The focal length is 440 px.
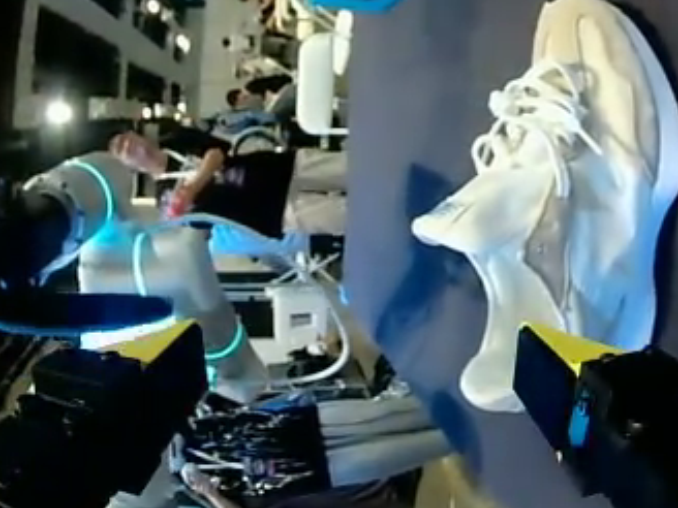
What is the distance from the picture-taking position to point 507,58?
37.8 centimetres

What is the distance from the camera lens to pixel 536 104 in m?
0.225

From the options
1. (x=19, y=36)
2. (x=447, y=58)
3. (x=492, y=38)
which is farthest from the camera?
(x=19, y=36)

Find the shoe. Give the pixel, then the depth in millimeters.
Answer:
[581, 182], 206 millimeters

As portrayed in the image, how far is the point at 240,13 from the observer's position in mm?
6273

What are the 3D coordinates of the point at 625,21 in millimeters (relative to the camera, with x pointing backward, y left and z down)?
(-197, -178, -135)

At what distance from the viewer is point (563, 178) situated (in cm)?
20.1

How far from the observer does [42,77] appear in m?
4.854

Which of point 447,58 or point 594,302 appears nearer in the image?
point 594,302

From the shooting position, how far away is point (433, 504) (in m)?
2.451

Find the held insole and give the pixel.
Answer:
(25,306)

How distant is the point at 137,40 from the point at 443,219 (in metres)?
7.951

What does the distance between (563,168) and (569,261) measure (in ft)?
0.161

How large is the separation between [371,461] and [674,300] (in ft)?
4.906

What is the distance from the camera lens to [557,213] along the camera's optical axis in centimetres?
20.3

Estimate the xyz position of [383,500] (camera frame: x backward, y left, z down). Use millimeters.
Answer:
(-2734, -282, 1779)

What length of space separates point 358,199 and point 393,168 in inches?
9.15

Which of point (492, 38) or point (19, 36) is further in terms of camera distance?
point (19, 36)

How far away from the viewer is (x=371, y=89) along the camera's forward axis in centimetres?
82.5
